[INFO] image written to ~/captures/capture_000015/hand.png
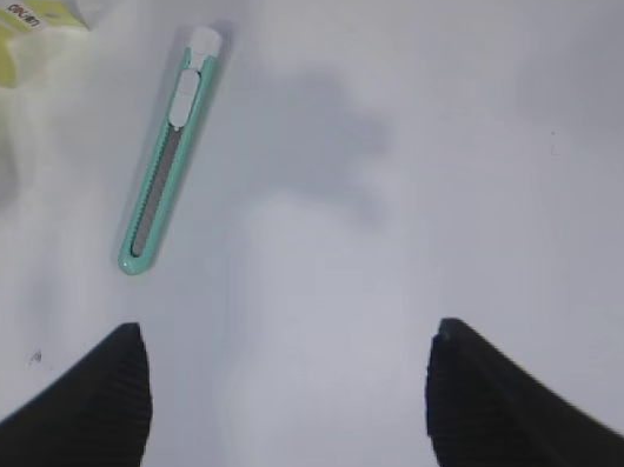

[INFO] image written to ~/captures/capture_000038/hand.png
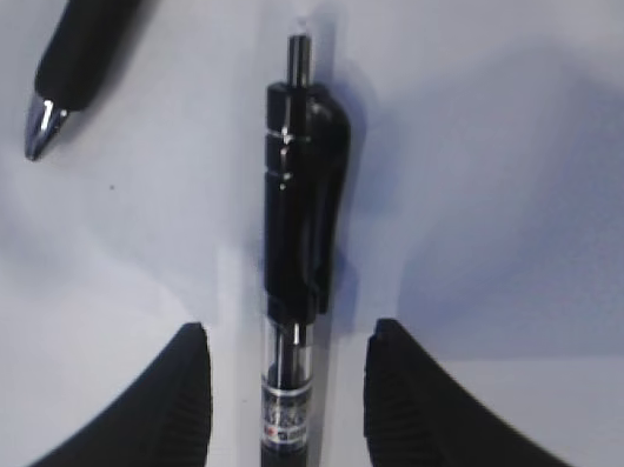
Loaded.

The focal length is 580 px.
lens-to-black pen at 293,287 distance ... 117 millimeters.
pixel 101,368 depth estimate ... 151 millimeters.
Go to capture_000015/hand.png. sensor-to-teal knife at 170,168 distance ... 281 millimeters.
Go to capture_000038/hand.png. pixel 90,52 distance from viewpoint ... 103 millimeters.
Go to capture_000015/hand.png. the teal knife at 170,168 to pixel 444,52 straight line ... 146 millimeters.
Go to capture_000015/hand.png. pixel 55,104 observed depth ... 286 millimeters.
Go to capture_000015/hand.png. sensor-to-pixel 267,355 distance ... 295 millimeters.
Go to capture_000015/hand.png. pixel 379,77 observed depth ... 286 millimeters.
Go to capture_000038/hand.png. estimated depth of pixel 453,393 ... 90 millimeters.
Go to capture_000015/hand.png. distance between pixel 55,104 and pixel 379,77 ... 163 millimeters.
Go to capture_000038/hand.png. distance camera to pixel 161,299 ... 138 millimeters.
